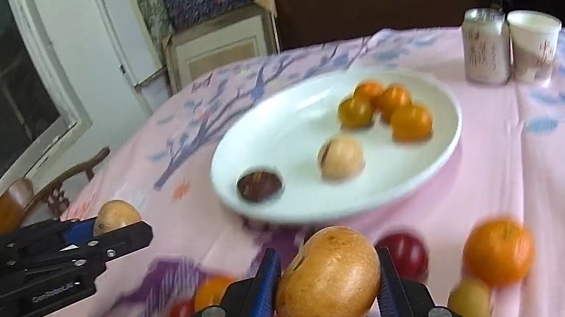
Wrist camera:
(1) What width must the gripper clear to close on the dark fruit at pixel column 259, row 183? Answer in metres. Reply in plain English.
Solution: 0.038m, roughly.
(2) Of the orange-tan fruit at pixel column 329, row 283 and the paper cup, which has the smaller depth? Reply in plain English.
Solution: The closer one is the orange-tan fruit.
(3) Say which is more distant from the camera: the plate or the dark fruit at pixel column 259, row 183. Reply in plain English.
Solution: The plate is deeper.
(4) the pale fruit at pixel column 342, row 157, width
Answer in metres. Reply in plain English.
Solution: I'd put it at 0.041m.
(5) What's the straight distance from the pink can at pixel column 485, row 45 over to the pale fruit at pixel column 342, row 157? Answer in metres. Reply in plain English.
Solution: It comes to 0.236m.
